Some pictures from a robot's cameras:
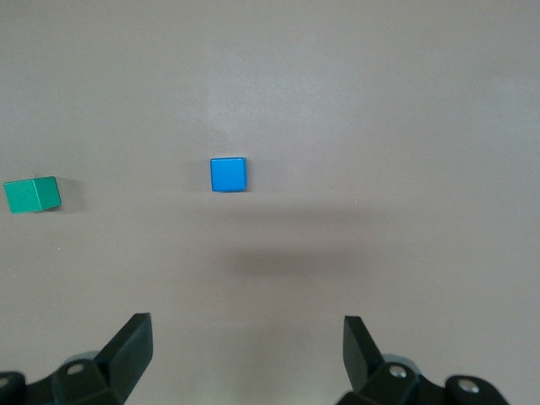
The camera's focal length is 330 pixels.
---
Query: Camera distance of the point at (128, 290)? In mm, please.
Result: 578
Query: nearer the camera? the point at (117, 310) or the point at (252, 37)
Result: point at (252, 37)
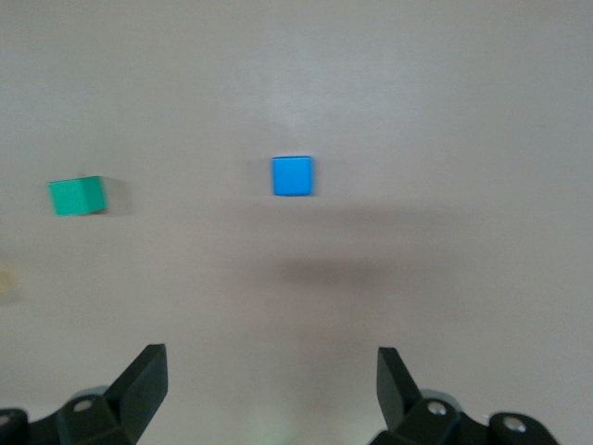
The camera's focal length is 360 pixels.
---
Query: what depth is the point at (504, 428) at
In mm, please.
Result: 95
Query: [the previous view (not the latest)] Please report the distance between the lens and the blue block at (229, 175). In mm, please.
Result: 496
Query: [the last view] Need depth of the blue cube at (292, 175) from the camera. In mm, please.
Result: 472
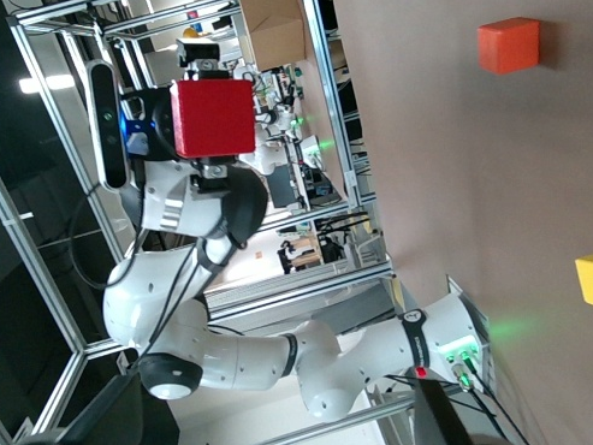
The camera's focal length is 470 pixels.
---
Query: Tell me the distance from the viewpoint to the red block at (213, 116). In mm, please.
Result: 384
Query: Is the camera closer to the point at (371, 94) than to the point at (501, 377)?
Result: no
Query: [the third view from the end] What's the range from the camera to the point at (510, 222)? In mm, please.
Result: 550
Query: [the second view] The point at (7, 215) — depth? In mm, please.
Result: 573
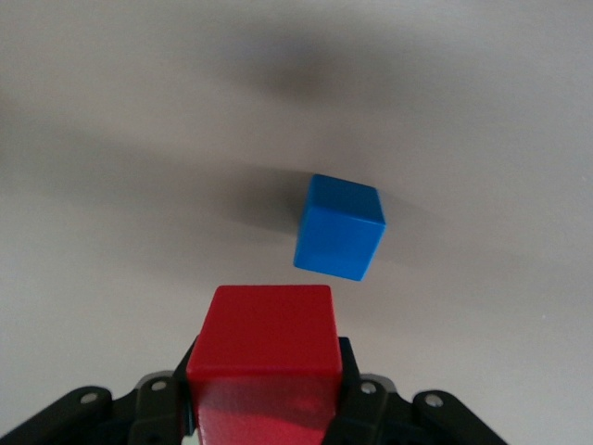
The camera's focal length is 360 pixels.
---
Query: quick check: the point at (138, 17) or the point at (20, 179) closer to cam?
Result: point at (138, 17)
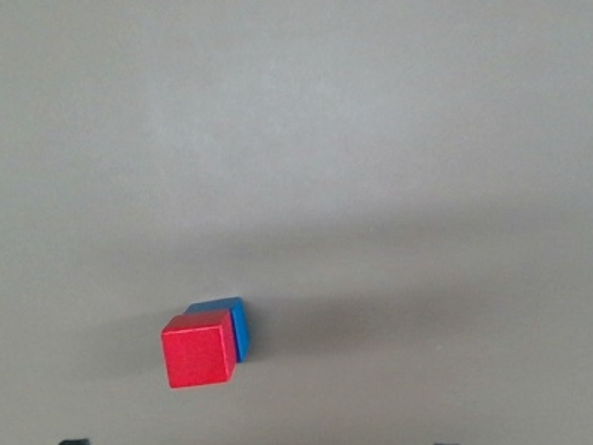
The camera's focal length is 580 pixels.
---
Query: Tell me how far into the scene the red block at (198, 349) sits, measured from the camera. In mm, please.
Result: 455
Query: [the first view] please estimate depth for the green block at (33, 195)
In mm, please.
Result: 503
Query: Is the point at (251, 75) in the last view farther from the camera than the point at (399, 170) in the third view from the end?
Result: no
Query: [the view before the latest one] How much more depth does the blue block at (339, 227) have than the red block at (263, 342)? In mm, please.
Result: 94
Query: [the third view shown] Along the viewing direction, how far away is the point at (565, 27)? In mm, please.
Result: 468
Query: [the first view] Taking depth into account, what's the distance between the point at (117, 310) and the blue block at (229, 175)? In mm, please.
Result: 328
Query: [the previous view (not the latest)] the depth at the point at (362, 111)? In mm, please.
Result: 233
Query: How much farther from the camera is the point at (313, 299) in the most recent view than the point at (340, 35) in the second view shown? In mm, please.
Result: 80
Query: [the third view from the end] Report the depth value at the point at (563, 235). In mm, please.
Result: 578
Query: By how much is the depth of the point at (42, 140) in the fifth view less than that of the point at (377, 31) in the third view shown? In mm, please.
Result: 566
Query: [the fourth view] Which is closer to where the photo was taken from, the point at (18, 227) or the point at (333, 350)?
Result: point at (333, 350)
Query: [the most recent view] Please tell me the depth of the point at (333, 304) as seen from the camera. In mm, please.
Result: 551
